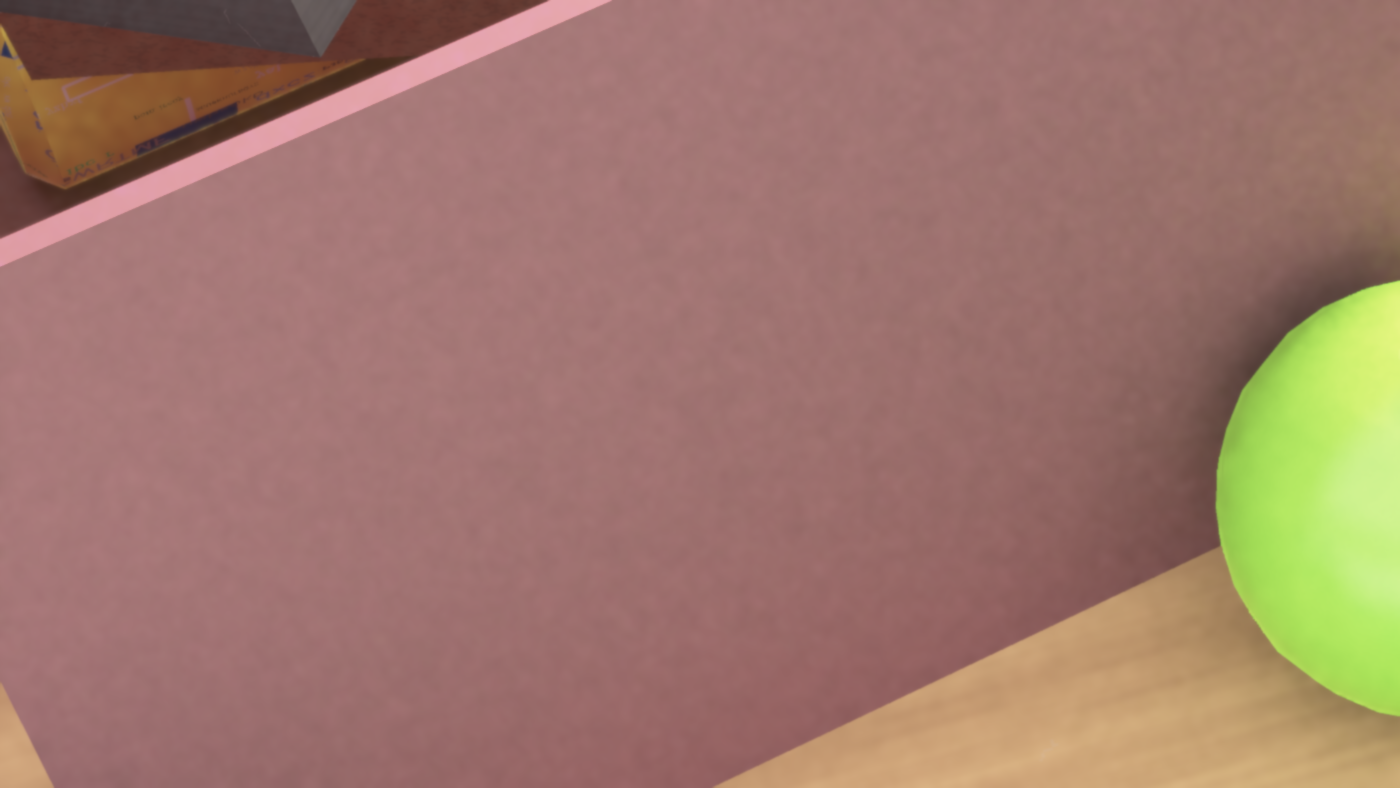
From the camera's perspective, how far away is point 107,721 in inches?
22.78

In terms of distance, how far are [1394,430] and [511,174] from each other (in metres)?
0.148

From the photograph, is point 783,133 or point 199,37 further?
point 199,37

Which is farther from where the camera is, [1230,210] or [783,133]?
[1230,210]

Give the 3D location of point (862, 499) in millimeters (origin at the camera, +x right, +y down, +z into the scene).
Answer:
(27, 18, 618)

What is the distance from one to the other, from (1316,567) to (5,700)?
251mm

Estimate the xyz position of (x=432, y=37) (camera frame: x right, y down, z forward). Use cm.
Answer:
(-5.1, -6.8, 71.5)

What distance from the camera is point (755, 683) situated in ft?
2.085

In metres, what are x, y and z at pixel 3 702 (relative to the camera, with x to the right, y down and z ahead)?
(-0.130, 0.057, 0.694)

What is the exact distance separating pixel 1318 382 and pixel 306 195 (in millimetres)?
171

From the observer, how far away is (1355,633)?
1.945ft

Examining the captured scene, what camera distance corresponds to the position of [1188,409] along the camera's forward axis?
63.8 centimetres

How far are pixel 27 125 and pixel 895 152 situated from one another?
0.779ft

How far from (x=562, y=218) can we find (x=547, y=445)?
4.4 centimetres

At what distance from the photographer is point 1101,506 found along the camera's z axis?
0.644 metres

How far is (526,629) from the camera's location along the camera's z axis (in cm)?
60.4

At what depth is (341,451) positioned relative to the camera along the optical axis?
1.850 ft

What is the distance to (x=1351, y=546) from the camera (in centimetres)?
58.7

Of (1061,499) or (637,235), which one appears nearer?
(637,235)

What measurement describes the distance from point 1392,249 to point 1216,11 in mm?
73

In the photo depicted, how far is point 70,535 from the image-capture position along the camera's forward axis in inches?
21.73
